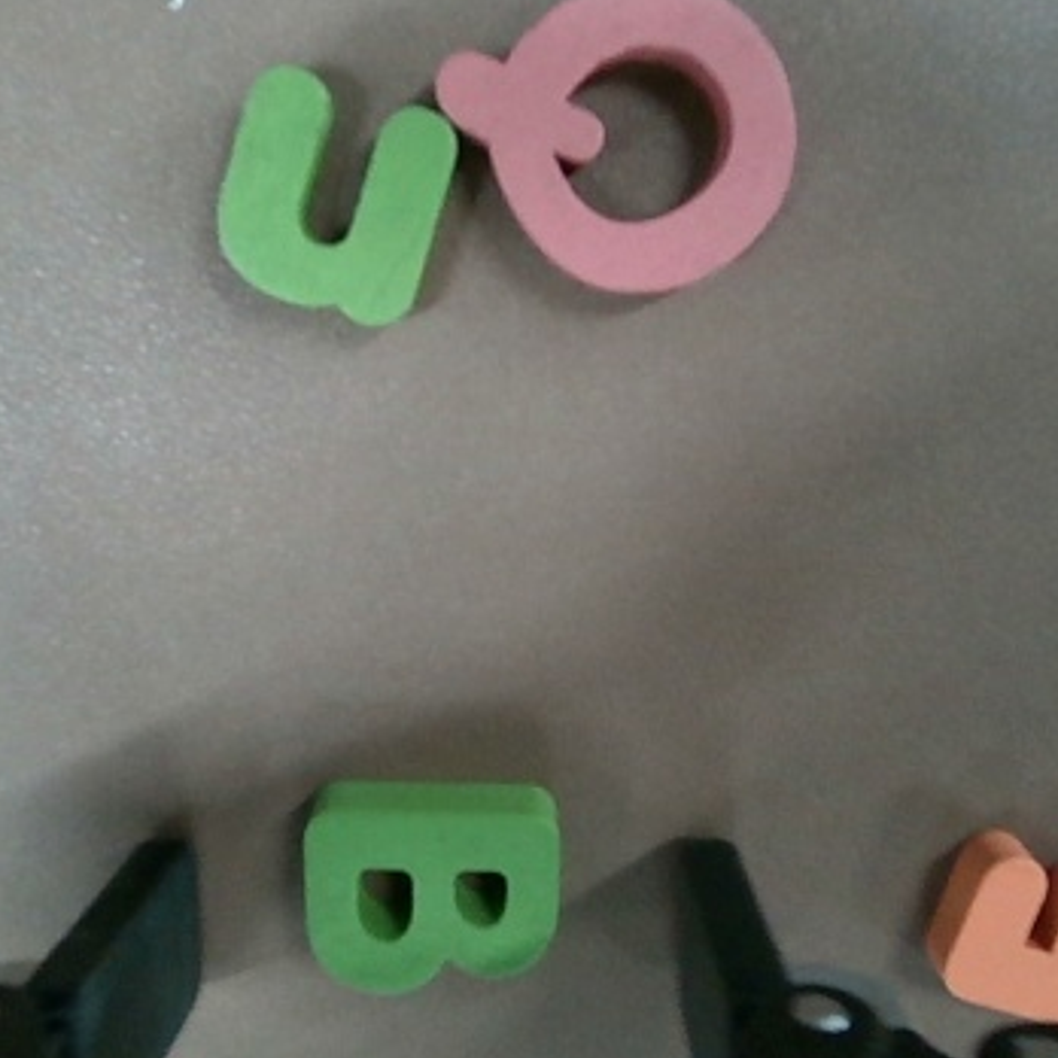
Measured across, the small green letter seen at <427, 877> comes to 3.1 cm.
